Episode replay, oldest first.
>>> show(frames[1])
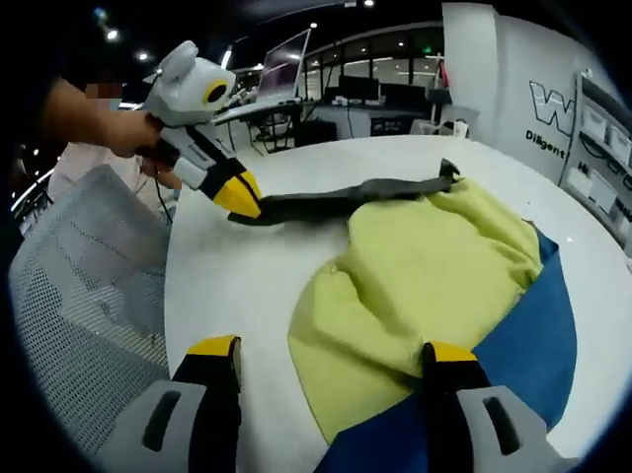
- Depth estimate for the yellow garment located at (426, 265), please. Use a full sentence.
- The distance between the lens and the yellow garment located at (426, 265) is 15.8 centimetres.
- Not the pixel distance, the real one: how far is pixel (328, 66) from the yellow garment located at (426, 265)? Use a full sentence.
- Measured in 3D, the distance from pixel (328, 66) to the yellow garment located at (426, 265) is 570.9 centimetres.
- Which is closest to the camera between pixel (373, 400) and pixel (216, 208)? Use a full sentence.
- Between pixel (373, 400) and pixel (216, 208), the lens is nearest to pixel (373, 400).
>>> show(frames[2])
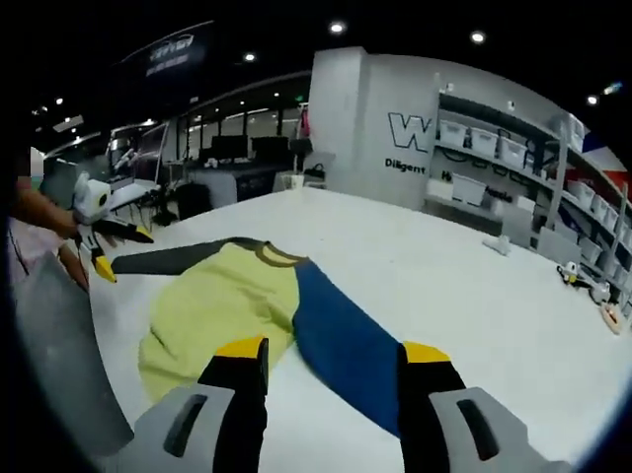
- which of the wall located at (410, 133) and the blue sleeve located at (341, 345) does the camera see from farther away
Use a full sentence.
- As for the wall located at (410, 133) and the blue sleeve located at (341, 345), the farther away is the wall.
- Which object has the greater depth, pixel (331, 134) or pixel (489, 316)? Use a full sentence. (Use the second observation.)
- Between pixel (331, 134) and pixel (489, 316), the greater distance from the camera belongs to pixel (331, 134).
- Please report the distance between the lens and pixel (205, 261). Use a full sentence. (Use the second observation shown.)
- From where the picture was taken, pixel (205, 261) is about 37.2 centimetres away.
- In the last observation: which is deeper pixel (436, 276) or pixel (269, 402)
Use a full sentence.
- From the camera's viewpoint, the farther of pixel (436, 276) and pixel (269, 402) is pixel (436, 276).
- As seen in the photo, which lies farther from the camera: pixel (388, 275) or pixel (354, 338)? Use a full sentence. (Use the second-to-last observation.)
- Of pixel (388, 275) and pixel (354, 338), the one with the larger depth is pixel (388, 275).
